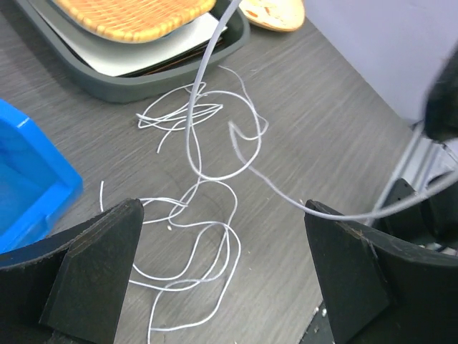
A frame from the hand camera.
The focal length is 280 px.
**Does the blue bin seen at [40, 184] lie closer than 40 cm to the tips of the claw? (yes/no)**
yes

**Does the grey tray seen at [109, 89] lie closer than 33 cm to the tips of the claw? (yes/no)**
yes

